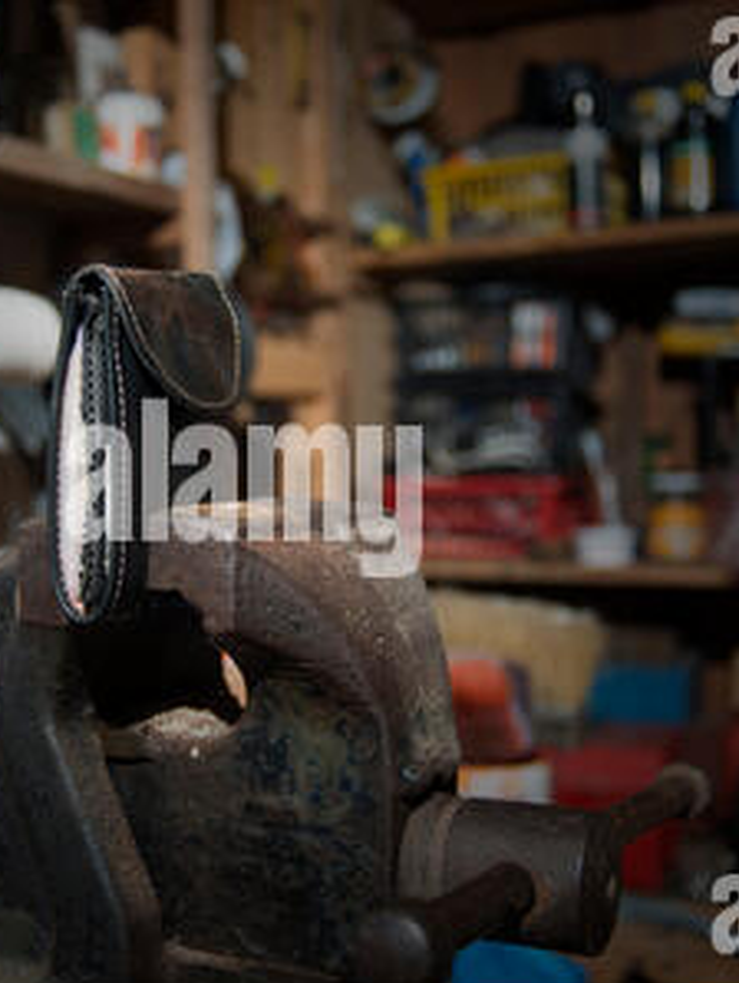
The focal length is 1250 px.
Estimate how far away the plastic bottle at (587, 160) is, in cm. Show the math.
Opposite edges: (580, 89), (596, 229)
Physical span ≈ 26.2 cm
Span in the image = √((596 - 580)² + (229 - 89)²) = 141 px
Distance from the camera = focal length · physical span / span in the image = 1250 · 26.2 / 141 = 232.3 cm
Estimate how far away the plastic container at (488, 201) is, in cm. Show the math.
Opposite edges: (424, 199), (570, 188)
Physical span ≈ 28.5 cm
Span in the image = √((570 - 424)² + (199 - 188)²) = 146 px
Distance from the camera = focal length · physical span / span in the image = 1250 · 28.5 / 146 = 244.0 cm
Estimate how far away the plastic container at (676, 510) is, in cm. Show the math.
Opposite edges: (676, 470), (676, 562)
Physical span ≈ 17.2 cm
Span in the image = 562 - 470 = 92 px
Distance from the camera = focal length · physical span / span in the image = 1250 · 17.2 / 92 = 233.7 cm
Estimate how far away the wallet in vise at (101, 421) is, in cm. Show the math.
Opposite edges: (120, 265), (90, 625)
Physical span ≈ 21.6 cm
Span in the image = √((120 - 90)² + (625 - 265)²) = 361 px
Distance from the camera = focal length · physical span / span in the image = 1250 · 21.6 / 361 = 74.8 cm
